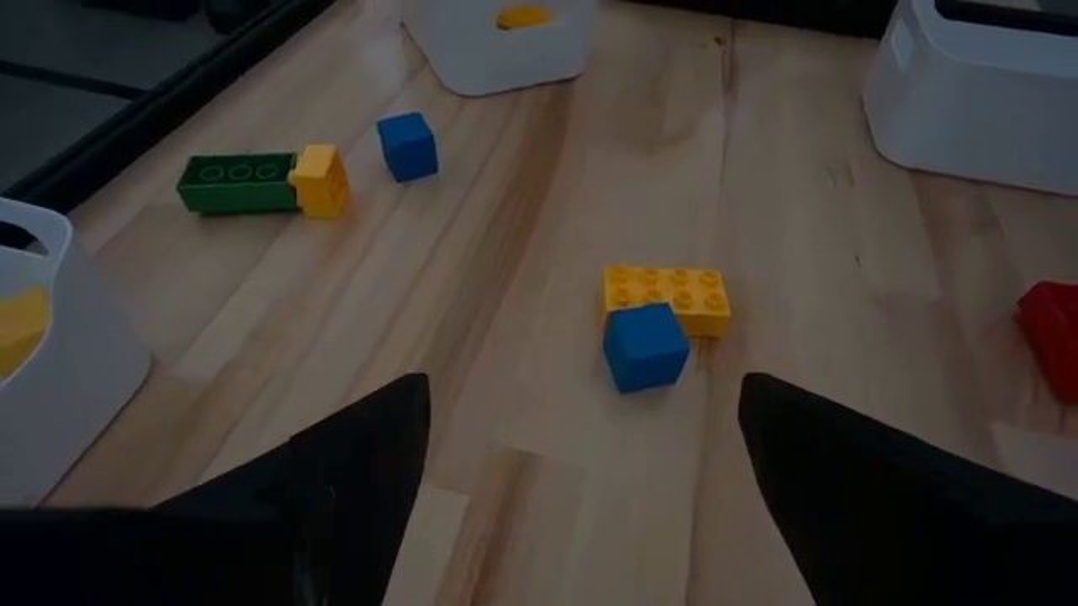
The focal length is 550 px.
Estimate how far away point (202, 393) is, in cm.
25.6
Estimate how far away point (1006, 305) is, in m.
0.32
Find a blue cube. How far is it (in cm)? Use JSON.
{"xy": [645, 347], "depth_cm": 24.7}
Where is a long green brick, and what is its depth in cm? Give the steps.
Location: (240, 182)
Endpoints: (177, 186), (288, 182)
Size in the image = sqrt((288 - 177)^2 + (186 - 182)^2) = 111 px
Actual size: about 6.2 cm
Distance = focal length * actual size / size in the image = 550 * 6.2 / 111 = 30.7 cm
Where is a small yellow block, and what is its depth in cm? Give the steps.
Location: (317, 179)
Endpoints: (319, 145), (319, 217)
Size in the image = 217 - 145 = 72 px
Actual size: about 4.3 cm
Distance = focal length * actual size / size in the image = 550 * 4.3 / 72 = 32.8 cm
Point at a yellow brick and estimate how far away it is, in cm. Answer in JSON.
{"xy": [671, 295], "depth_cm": 28.2}
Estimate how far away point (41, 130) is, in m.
1.76
